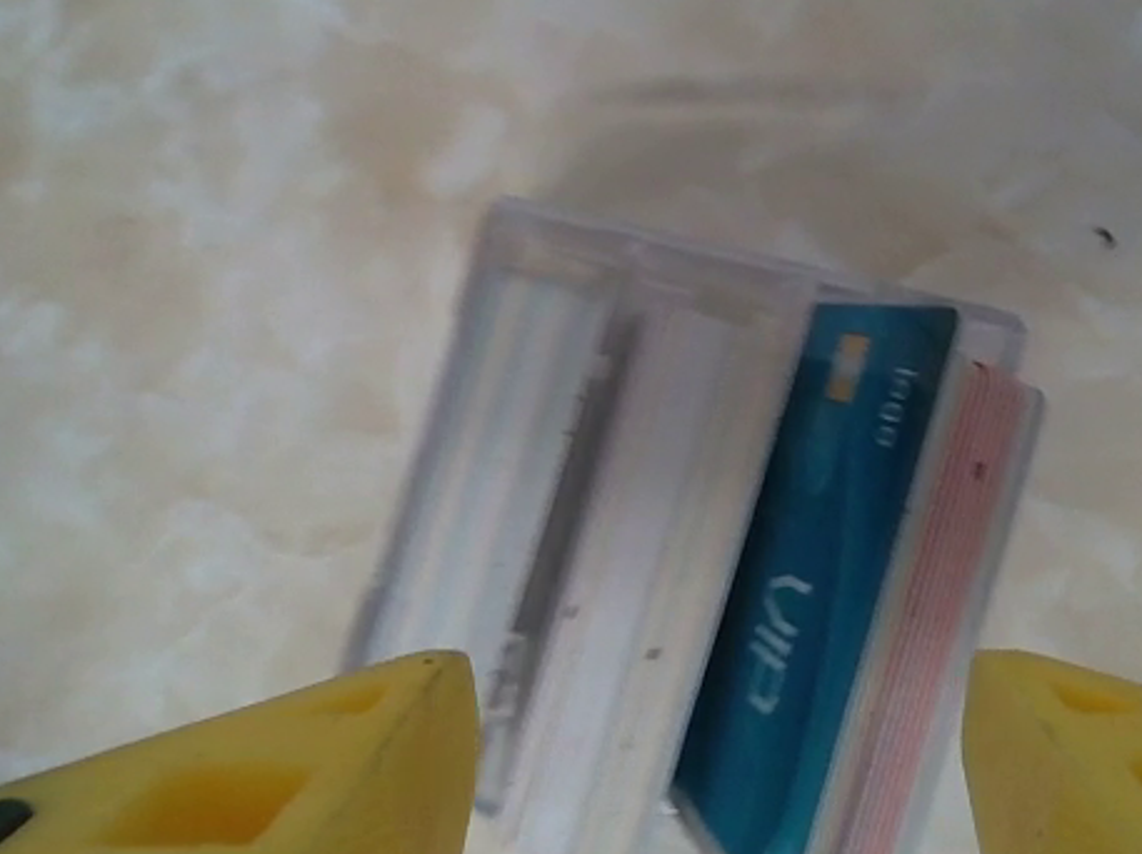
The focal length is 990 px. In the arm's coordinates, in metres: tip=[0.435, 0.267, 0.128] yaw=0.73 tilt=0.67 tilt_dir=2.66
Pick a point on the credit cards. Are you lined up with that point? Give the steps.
Credit cards: pixel (818, 593)
Spot straight below the gripper: (810, 630)
Offset right in the picture ≈ 0.001 m
Offset up in the picture ≈ 0.006 m
Picture right, in the arm's axes = (cos(yaw), sin(yaw)) = (cos(0.73), sin(0.73)) = (0.745, 0.667)
Picture up, in the arm's axes = (-sin(yaw), cos(yaw)) = (-0.667, 0.745)
Move = offset right × picture right + offset up × picture up = 0.001 × (0.745, 0.667) + 0.006 × (-0.667, 0.745) = (-0.003, 0.005) m
New position = tip + move = (0.435, 0.267) + (-0.003, 0.005) = (0.432, 0.272) m
Distance to move = √((-0.003)² + 0.005²) = 0.006 m
Lined up (within 0.02 m)? 0.006 < 0.02, so yes
